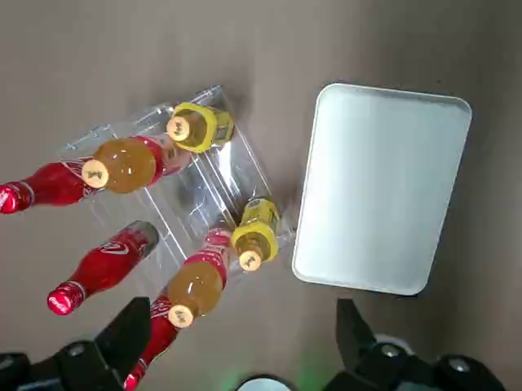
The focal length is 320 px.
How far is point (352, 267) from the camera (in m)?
0.626
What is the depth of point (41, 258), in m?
0.686
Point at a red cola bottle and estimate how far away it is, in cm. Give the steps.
Pixel: (106, 265)
Edge pixels: (90, 252), (115, 285)
Apparent size = √((115 − 90)² + (285 − 252)²) = 41 px
Physical size ≈ 4.9 cm
Depth = focal length × physical size / apparent size = 320 × 4.9 / 41 = 38.2 cm
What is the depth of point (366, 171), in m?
0.580
